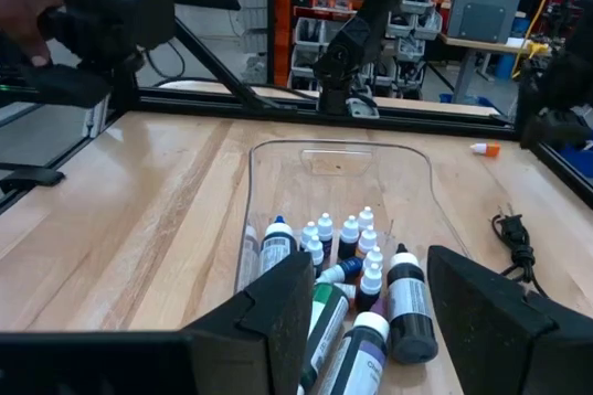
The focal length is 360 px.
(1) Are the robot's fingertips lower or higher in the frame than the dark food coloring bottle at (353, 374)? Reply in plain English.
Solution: In the frame, the robot's fingertips appear higher than the dark food coloring bottle at (353, 374).
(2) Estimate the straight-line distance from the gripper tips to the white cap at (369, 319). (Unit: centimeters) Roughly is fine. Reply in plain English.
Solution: Measured at the fingertips, my distance to the white cap at (369, 319) is 17 cm.
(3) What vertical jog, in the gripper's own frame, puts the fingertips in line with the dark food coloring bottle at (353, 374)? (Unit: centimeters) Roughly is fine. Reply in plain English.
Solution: The up/down move of the end effector in its own frame that lines it up with the dark food coloring bottle at (353, 374) is 13 cm down.
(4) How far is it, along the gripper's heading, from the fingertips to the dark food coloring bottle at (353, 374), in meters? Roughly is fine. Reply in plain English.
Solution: Depth-wise, along the approach, the dark food coloring bottle at (353, 374) lies in front of the fingers by 0.08 m.
